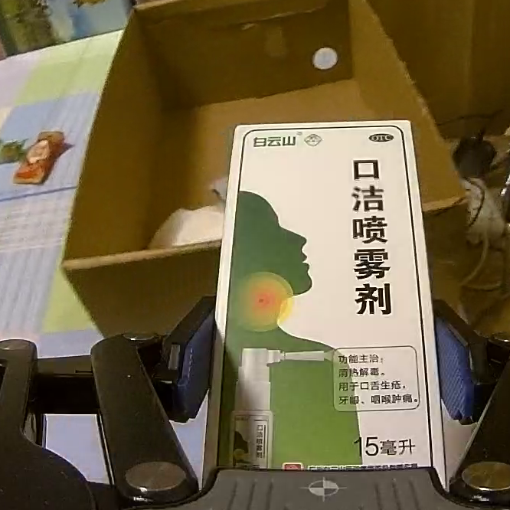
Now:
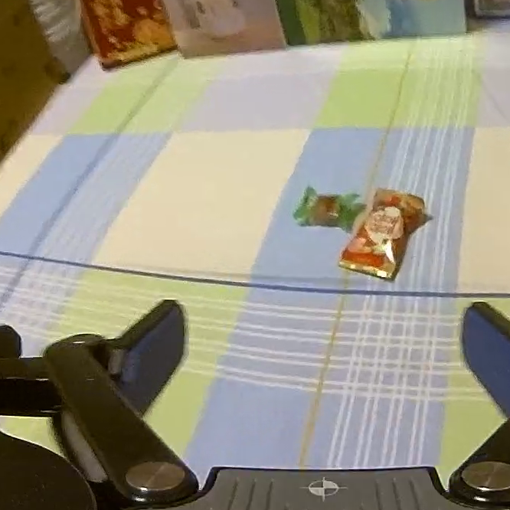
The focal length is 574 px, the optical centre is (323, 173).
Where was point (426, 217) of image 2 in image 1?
[67, 145]
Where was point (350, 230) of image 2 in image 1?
[21, 161]
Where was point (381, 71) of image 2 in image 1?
[64, 62]
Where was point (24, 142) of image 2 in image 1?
out of view
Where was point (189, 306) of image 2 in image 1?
out of view
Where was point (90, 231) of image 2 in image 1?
out of view
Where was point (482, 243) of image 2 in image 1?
hidden
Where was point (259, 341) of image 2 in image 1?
out of view
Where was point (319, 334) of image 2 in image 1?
out of view
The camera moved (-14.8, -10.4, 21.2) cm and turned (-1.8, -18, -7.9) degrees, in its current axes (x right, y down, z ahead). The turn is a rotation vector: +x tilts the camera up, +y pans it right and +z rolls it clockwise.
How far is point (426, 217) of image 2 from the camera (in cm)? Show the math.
Match in image 1: (67, 145)
Lens distortion: too large to triangulate
Estimated depth ≈ 41.0 cm
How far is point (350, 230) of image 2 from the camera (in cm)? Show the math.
Match in image 1: (21, 161)
Lens distortion: too large to triangulate
Estimated depth ≈ 41.3 cm
